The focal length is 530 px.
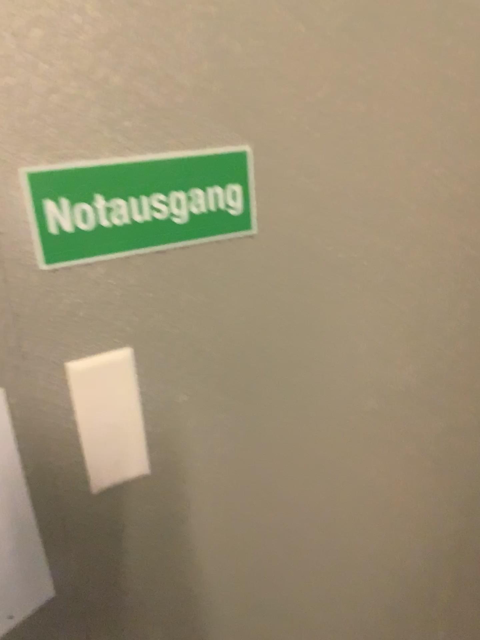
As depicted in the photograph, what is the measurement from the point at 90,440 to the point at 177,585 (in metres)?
0.33

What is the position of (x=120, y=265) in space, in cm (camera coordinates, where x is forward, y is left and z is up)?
(69, 15, 6)

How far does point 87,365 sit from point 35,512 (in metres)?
0.21

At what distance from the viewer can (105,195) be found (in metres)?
0.65

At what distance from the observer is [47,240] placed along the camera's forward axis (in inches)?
24.9

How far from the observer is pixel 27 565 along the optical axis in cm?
72

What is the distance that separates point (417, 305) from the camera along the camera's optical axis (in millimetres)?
912

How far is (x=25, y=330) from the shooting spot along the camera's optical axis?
2.12ft

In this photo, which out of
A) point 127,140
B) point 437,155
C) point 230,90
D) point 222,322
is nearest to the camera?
point 127,140

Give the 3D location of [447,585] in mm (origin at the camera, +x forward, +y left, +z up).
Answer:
(1148, -454, -592)

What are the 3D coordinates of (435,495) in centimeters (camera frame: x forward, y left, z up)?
(107, -40, -37)

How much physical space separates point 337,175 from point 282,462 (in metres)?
0.49

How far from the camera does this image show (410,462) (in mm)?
1028

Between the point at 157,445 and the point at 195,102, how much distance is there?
483 millimetres

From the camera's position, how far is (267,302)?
804mm

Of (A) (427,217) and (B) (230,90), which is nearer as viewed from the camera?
(B) (230,90)

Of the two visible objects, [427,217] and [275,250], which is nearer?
[275,250]

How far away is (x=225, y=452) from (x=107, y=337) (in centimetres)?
29

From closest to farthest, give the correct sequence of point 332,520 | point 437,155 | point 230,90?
point 230,90 → point 437,155 → point 332,520

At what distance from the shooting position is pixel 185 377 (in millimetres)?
780

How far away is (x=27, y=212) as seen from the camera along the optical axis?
0.61 m

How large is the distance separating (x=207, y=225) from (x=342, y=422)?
1.46 ft
